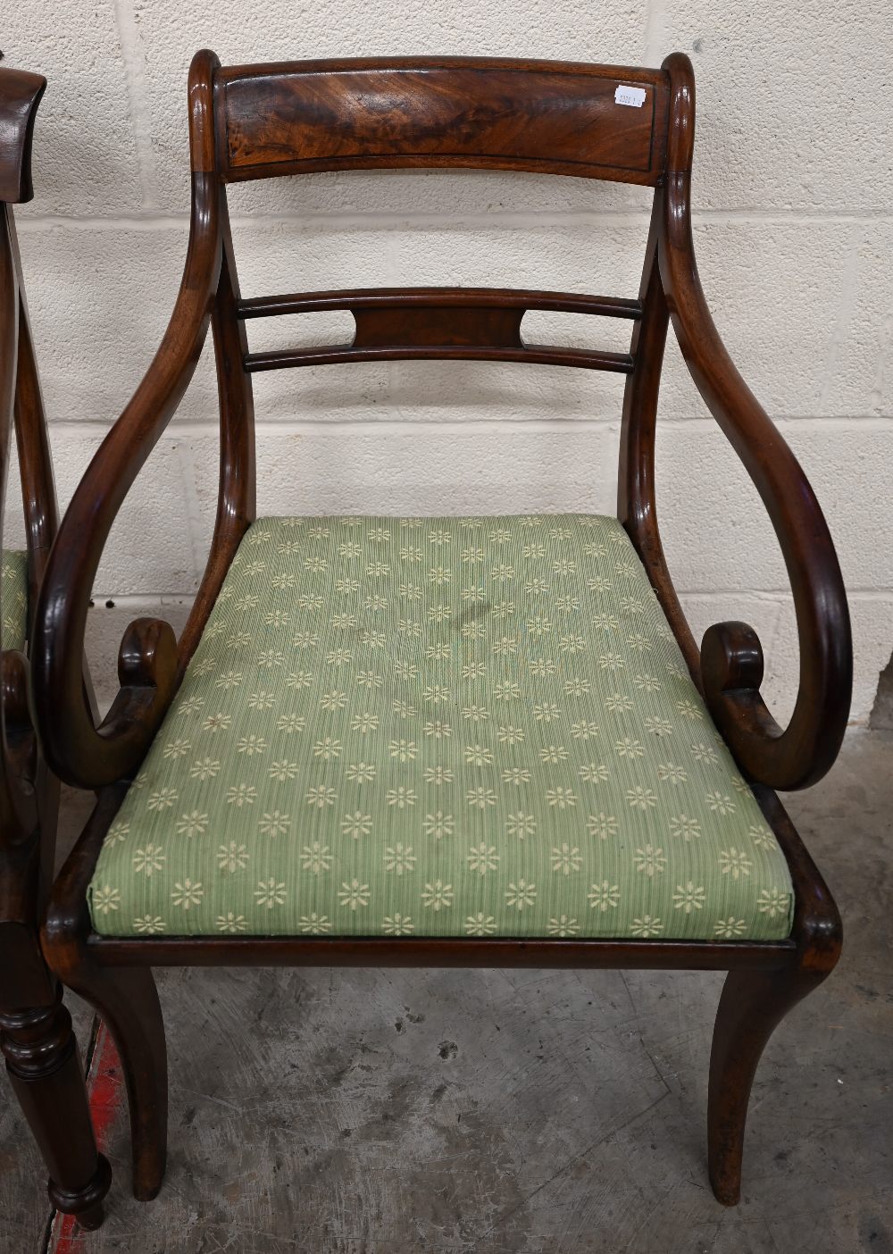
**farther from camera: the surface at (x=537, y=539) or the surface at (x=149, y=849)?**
the surface at (x=537, y=539)

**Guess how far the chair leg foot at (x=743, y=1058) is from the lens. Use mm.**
1181 millimetres

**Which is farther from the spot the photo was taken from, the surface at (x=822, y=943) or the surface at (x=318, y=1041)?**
the surface at (x=318, y=1041)

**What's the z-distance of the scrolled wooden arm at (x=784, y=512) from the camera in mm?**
1052 millimetres

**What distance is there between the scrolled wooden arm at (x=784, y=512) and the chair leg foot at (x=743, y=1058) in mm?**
449 millimetres

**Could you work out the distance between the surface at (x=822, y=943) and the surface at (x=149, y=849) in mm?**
475 millimetres

